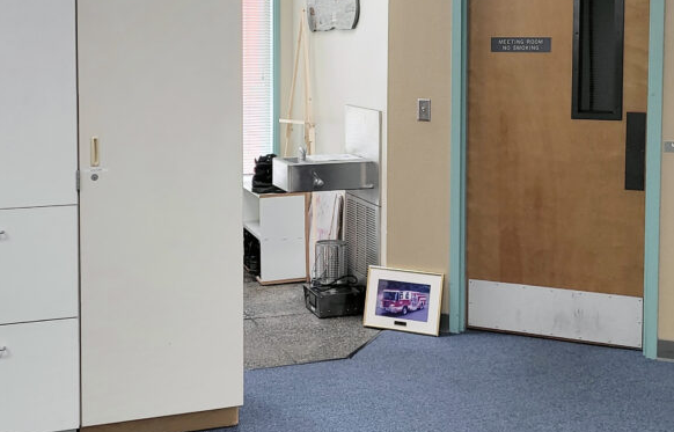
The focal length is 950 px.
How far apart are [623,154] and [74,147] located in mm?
2627

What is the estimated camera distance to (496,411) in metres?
3.85

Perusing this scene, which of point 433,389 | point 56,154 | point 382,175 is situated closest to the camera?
point 56,154

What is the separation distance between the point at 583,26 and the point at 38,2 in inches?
103

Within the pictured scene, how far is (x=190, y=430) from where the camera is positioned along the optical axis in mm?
3572

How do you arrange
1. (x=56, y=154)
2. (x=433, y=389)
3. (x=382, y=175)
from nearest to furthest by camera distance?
(x=56, y=154), (x=433, y=389), (x=382, y=175)

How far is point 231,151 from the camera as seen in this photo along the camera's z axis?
3419mm

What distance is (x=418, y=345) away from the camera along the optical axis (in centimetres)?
468

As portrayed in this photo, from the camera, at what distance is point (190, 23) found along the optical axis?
3.31 metres

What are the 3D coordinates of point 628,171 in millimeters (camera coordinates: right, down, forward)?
(1372, -211, 4549)

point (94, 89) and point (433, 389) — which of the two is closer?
point (94, 89)

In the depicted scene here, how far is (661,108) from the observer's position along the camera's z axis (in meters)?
4.40

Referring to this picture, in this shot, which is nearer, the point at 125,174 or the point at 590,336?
the point at 125,174

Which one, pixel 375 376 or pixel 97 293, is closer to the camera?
pixel 97 293

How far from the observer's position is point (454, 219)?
485 cm

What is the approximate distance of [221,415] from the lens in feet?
11.8

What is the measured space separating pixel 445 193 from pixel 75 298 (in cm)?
219

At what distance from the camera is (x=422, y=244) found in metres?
4.94

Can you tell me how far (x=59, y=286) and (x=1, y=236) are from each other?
0.27m

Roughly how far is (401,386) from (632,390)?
0.97 m

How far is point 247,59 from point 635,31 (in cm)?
275

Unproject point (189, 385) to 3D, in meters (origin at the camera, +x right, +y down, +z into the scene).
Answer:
(-0.54, 0.62, 3.49)

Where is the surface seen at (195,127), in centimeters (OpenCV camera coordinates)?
(-51, -32, 337)
